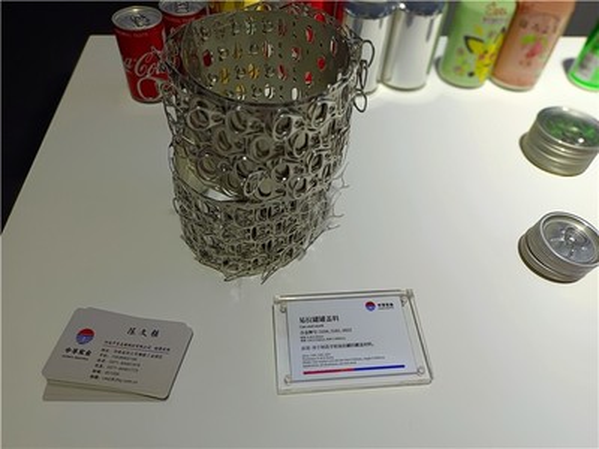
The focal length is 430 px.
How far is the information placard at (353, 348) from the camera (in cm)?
33.3
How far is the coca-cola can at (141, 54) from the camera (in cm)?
49.9
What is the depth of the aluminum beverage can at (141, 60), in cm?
49.9
